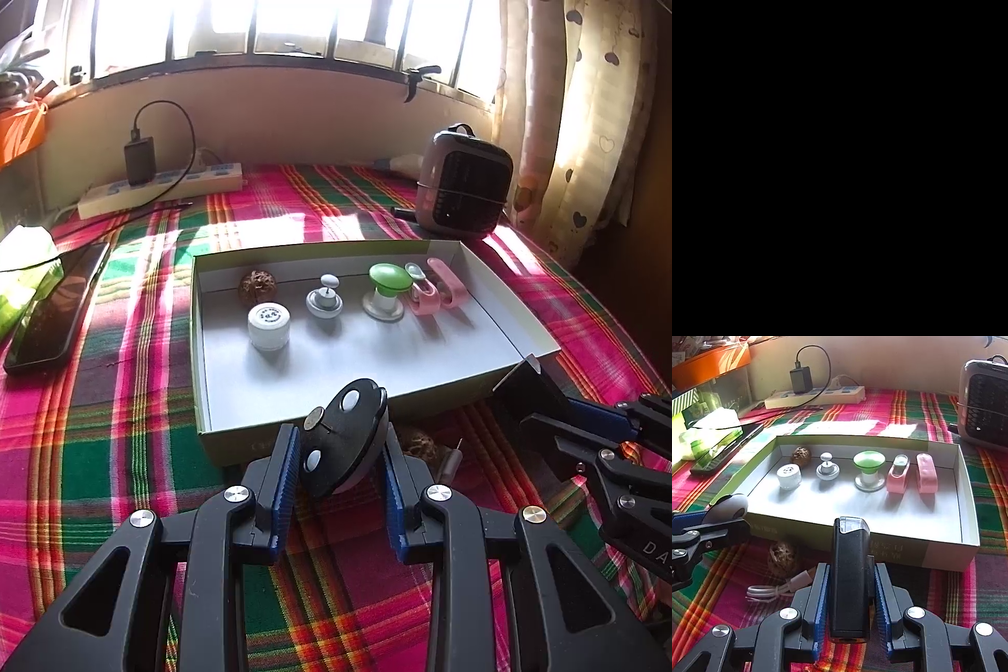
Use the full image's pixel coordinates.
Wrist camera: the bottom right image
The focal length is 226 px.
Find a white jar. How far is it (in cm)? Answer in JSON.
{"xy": [789, 476], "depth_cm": 24.5}
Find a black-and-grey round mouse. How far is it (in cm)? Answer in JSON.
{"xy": [727, 507], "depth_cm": 14.4}
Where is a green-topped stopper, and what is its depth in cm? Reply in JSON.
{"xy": [868, 471], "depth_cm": 23.1}
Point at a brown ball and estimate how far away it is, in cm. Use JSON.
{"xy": [801, 456], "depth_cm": 26.8}
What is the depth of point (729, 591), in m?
0.169
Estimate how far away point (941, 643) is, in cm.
6.0
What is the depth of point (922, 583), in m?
0.162
